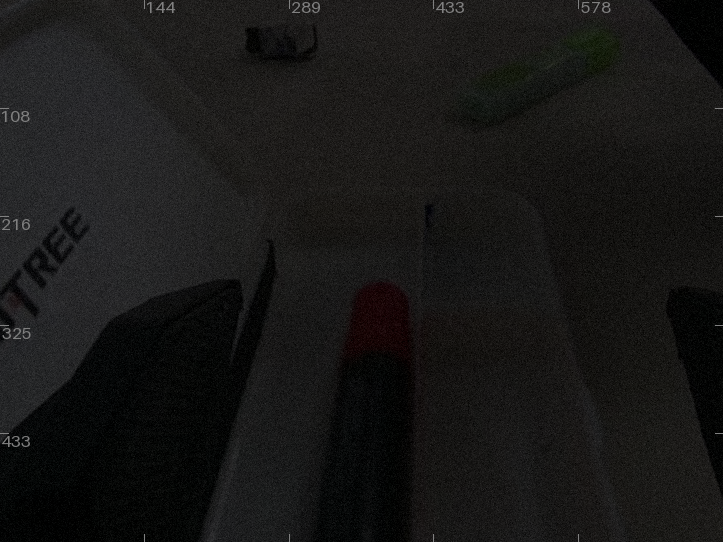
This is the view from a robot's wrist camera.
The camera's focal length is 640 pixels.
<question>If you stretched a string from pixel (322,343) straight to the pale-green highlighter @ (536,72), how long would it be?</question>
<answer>19.1 cm.</answer>
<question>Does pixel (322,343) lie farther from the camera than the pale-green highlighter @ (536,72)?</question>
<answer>No.</answer>
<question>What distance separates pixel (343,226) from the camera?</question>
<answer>20.7 cm.</answer>
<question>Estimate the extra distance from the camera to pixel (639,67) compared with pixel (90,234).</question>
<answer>18.0 cm.</answer>
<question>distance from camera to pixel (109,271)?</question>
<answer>14.3 cm.</answer>
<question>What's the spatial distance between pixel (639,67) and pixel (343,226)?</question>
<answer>21.1 cm.</answer>
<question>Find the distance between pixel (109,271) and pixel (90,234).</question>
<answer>0.9 cm.</answer>
